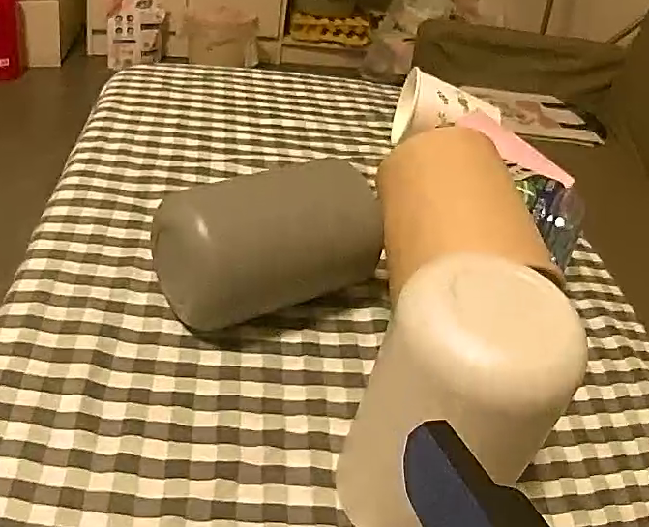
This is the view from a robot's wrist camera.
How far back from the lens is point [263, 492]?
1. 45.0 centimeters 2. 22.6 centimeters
2.
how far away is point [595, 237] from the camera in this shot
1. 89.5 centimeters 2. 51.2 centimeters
1.
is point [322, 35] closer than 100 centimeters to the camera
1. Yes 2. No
2.
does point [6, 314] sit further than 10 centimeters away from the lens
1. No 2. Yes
2.
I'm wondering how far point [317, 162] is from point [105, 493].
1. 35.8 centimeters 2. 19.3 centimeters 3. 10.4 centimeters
2.
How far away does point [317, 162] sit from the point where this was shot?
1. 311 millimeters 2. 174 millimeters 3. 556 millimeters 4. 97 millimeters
1.
